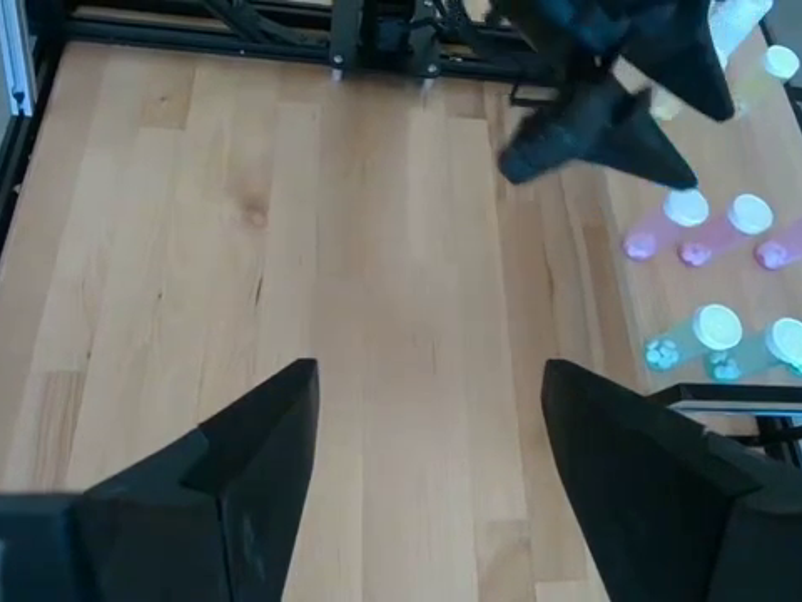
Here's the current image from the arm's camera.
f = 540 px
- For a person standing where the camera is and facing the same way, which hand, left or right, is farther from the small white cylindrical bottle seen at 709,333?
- Left.
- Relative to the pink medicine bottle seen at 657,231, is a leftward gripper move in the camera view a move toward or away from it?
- Away from.
